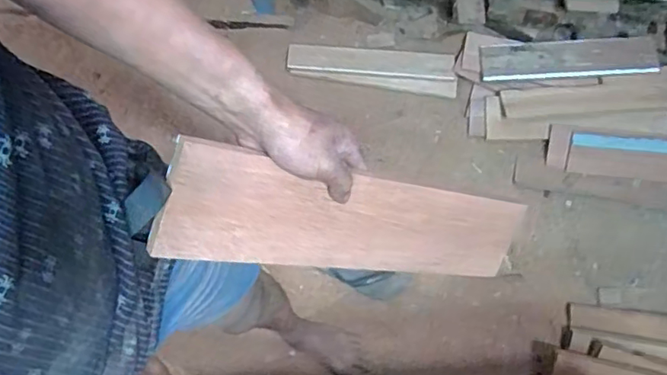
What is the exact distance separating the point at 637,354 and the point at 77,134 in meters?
1.31

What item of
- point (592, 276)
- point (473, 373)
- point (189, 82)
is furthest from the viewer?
point (592, 276)

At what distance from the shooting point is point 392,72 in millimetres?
1545

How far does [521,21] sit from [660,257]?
2.296 ft

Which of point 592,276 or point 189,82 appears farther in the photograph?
point 592,276

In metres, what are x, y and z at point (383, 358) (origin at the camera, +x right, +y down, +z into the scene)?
(0.116, 0.400, 1.314)

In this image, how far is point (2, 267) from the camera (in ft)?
0.91

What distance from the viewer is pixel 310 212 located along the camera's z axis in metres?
0.53

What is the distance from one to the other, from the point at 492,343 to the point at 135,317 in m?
1.07

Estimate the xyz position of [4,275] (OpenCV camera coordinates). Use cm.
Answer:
(-16.4, 4.4, 27.7)

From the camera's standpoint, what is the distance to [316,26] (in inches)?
64.64

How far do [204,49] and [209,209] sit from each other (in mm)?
130

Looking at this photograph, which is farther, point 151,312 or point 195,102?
point 151,312

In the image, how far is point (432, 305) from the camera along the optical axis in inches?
54.46

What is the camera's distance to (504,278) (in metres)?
1.42

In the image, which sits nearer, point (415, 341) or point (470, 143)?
point (415, 341)

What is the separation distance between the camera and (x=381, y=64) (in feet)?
5.07

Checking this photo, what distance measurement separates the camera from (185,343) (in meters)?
1.30

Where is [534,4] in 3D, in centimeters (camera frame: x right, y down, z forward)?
(49.6, -45.0, 138.9)

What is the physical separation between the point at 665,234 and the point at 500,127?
0.50m

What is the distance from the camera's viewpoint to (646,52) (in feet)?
5.07

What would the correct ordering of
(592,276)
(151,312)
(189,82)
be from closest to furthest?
(189,82), (151,312), (592,276)

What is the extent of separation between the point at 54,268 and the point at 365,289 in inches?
42.18
